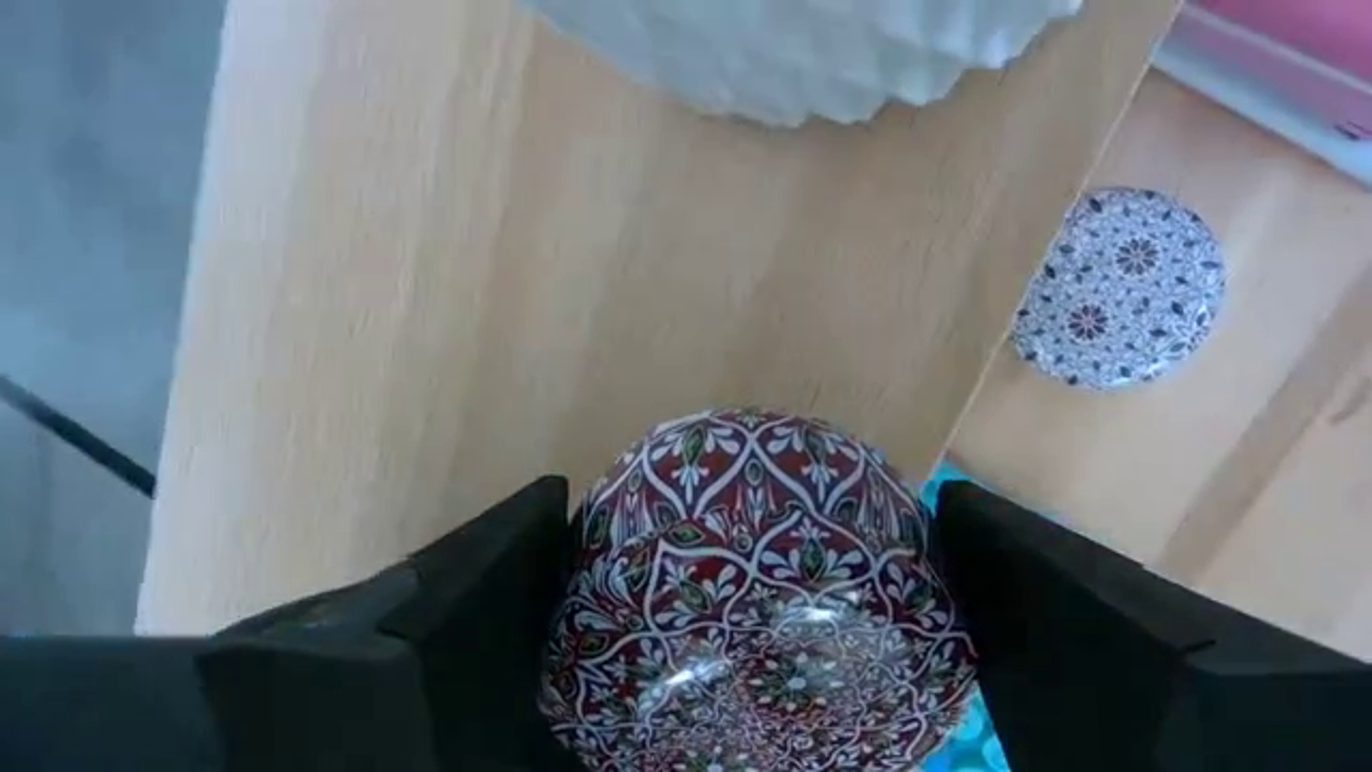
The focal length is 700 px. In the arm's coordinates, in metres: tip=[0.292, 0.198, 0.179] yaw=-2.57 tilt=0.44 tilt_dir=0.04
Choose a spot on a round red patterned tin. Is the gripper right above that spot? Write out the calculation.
Round red patterned tin: pixel (751, 590)
Going straight down, the gripper lands at: (756, 514)
Gap right in the image ≈ 0.009 m
Gap up in the image ≈ 0.000 m
Image right, in the arm's axes = (cos(yaw), sin(yaw)) = (cos(-2.57), sin(-2.57)) = (-0.841, -0.541)
Image up, in the arm's axes = (-sin(yaw), cos(yaw)) = (0.541, -0.841)
Move = gap right × image right + gap up × image up = 0.009 × (-0.841, -0.541) + 0.000 × (0.541, -0.841) = (-0.008, -0.005) m
Goal = tip + move = (0.292, 0.198) + (-0.008, -0.005) = (0.284, 0.193) m
Length of the move = √((-0.008)² + (-0.005)²) = 0.009 m
Lined up (within 0.02 m)? 0.009 < 0.02, so yes
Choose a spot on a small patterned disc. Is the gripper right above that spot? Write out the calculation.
Small patterned disc: pixel (1120, 290)
Going straight down, the gripper lands at: (756, 514)
Gap right in the image ≈ 0.073 m
Gap up in the image ≈ 0.038 m
Image right, in the arm's axes = (cos(yaw), sin(yaw)) = (cos(-2.57), sin(-2.57)) = (-0.841, -0.541)
Image up, in the arm's axes = (-sin(yaw), cos(yaw)) = (0.541, -0.841)
Move = gap right × image right + gap up × image up = 0.073 × (-0.841, -0.541) + 0.038 × (0.541, -0.841) = (-0.041, -0.071) m
Goal = tip + move = (0.292, 0.198) + (-0.041, -0.071) = (0.251, 0.127) m
Length of the move = √((-0.041)² + (-0.071)²) = 0.082 m
Lined up (within 0.02 m)? 0.082 ≥ 0.02, so no
